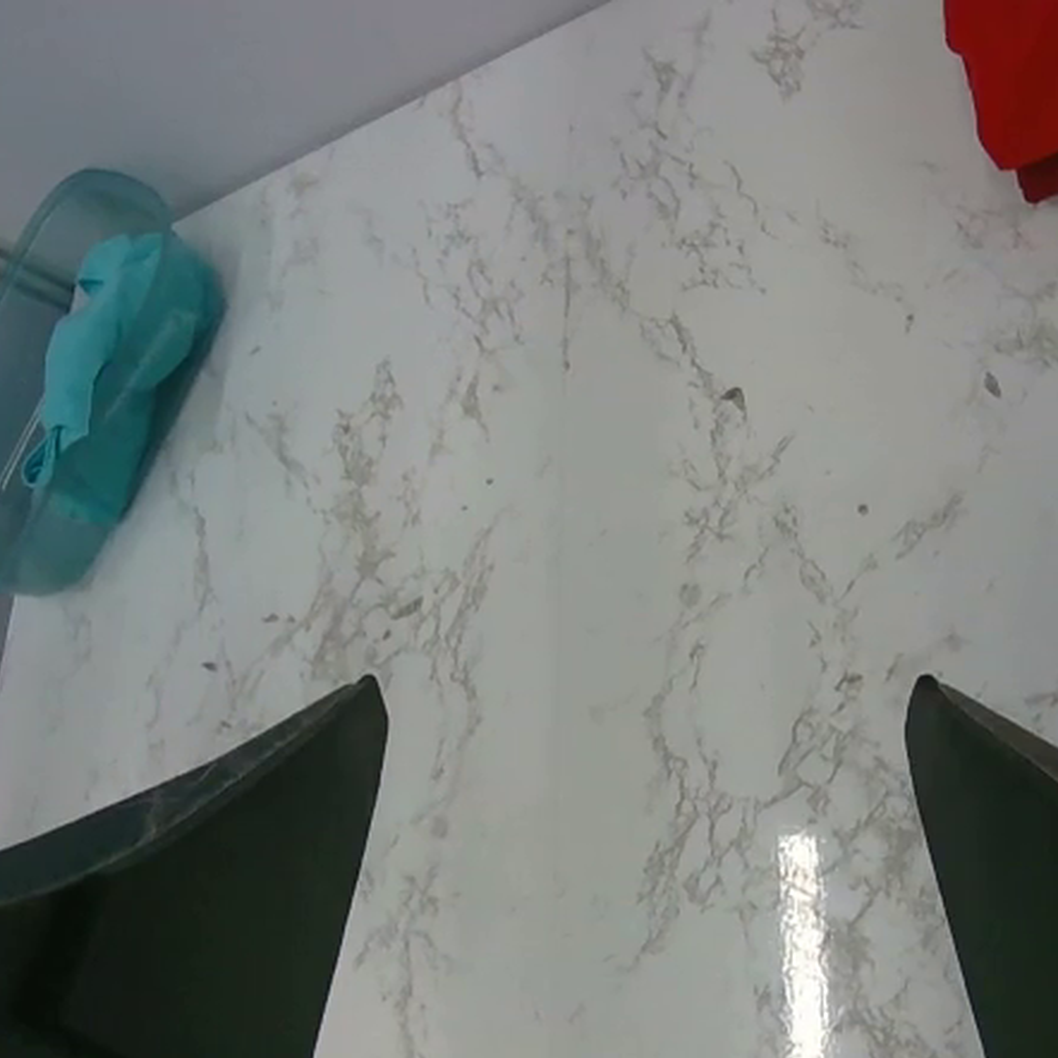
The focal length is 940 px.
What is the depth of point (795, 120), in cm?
51.9
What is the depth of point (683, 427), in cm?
50.5
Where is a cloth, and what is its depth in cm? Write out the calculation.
Location: (113, 348)
Endpoints: (50, 496), (174, 237)
Apparent size = √((174 − 50)² + (496 − 237)²) = 287 px
Physical size ≈ 21.4 cm
Distance = focal length × physical size / apparent size = 940 × 21.4 / 287 = 70.1 cm
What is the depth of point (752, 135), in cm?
53.2
